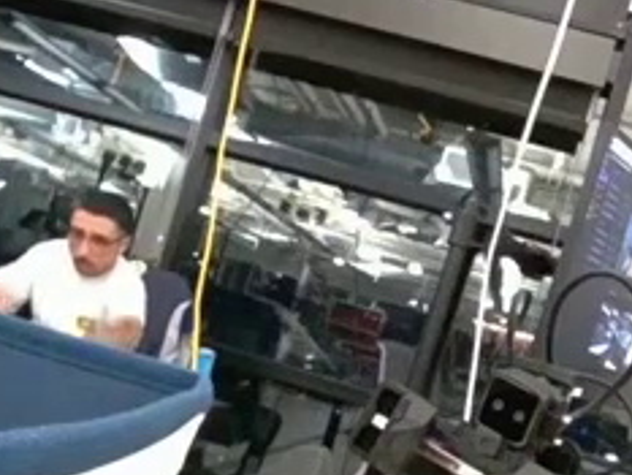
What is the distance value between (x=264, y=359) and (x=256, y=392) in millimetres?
100

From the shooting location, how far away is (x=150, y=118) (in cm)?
262.3

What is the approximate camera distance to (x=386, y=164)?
2.497 m

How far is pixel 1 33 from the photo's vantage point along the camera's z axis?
9.048 ft

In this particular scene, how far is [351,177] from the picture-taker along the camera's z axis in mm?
2493

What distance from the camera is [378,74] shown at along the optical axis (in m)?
2.320

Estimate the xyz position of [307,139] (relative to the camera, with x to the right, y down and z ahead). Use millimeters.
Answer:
(-16, -269, 2544)

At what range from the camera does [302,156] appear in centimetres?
253.0

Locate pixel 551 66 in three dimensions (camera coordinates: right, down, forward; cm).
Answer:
(59.6, -42.6, 221.7)

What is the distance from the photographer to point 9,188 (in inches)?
107.94

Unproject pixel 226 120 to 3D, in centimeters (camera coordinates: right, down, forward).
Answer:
(-24.3, -31.9, 254.8)

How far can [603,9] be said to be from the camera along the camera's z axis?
224.5 cm

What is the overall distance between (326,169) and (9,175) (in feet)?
3.179

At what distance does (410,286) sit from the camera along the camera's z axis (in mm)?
2564
